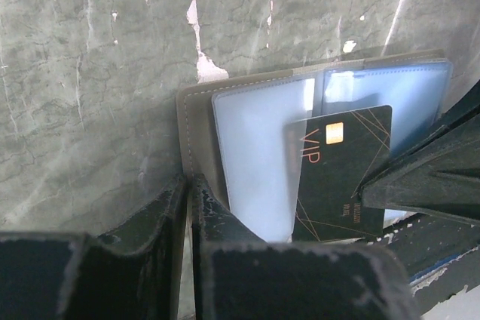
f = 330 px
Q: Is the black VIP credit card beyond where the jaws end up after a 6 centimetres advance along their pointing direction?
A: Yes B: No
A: B
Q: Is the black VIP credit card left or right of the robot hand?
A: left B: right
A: B
